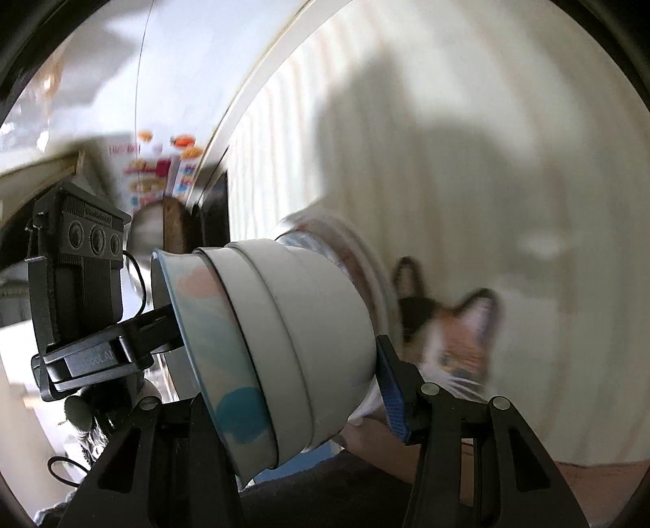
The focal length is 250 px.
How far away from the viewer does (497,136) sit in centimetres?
10.9

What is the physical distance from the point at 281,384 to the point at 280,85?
393 millimetres

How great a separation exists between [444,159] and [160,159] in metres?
0.649

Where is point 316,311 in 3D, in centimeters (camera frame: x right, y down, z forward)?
(-0.3, 1.2, 8.4)

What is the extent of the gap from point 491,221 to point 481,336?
0.072 m

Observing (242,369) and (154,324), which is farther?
(154,324)

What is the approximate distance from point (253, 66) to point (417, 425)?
45.0 centimetres

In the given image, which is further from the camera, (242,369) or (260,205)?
(260,205)

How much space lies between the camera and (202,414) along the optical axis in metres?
0.062

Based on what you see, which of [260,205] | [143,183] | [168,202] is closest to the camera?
[260,205]

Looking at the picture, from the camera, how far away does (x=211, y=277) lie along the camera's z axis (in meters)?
0.074

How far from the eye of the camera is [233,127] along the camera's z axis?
431 millimetres

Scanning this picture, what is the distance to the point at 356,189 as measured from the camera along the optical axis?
0.211 meters

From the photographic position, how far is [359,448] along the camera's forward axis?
0.776 ft

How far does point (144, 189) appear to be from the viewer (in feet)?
2.069

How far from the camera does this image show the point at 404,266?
0.592 feet

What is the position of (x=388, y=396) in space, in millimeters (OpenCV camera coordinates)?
(25, 47, 88)
